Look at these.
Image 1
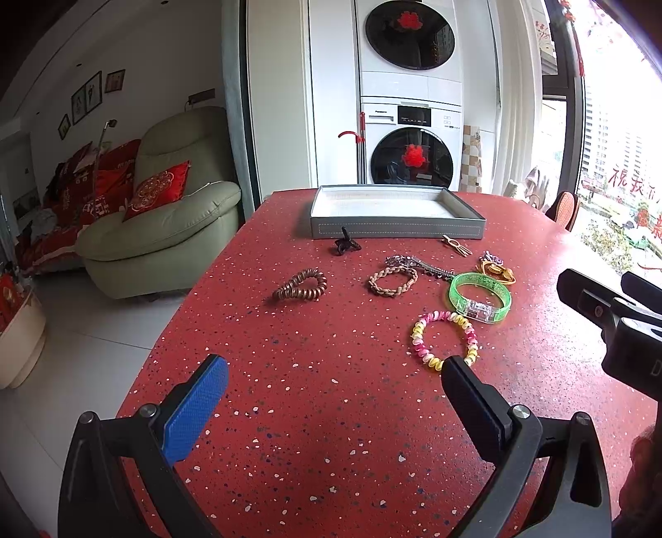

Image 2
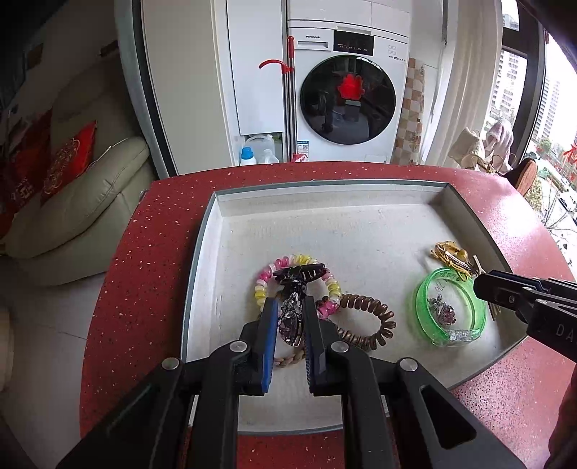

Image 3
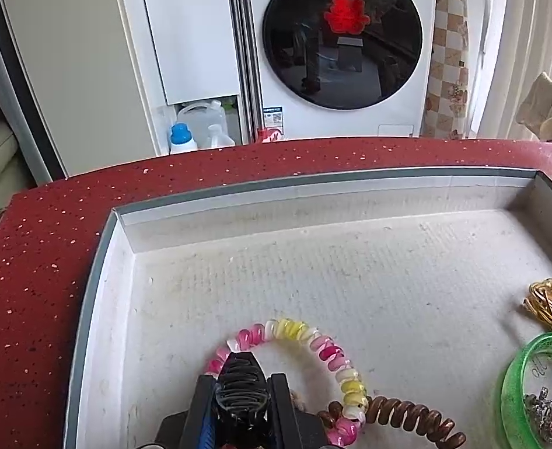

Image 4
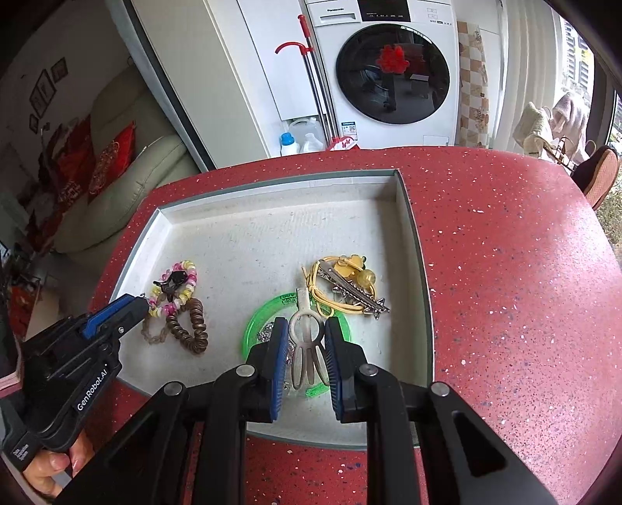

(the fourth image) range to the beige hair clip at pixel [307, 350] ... 12.0 centimetres
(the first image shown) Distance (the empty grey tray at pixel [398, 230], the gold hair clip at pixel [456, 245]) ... 9.4 centimetres
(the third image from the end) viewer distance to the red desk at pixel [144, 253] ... 21.7 centimetres
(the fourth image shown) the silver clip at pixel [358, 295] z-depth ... 16.1 centimetres
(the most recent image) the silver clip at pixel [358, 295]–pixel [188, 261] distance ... 16.8 centimetres
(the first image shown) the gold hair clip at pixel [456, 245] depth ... 35.2 centimetres
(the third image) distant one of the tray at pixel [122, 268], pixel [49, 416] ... the tray at pixel [122, 268]
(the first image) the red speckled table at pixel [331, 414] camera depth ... 16.5 centimetres
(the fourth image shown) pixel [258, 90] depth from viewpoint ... 76.7 centimetres
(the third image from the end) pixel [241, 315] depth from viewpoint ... 16.7 centimetres
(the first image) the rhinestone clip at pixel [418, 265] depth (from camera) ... 30.7 centimetres
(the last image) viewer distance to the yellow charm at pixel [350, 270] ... 17.5 centimetres
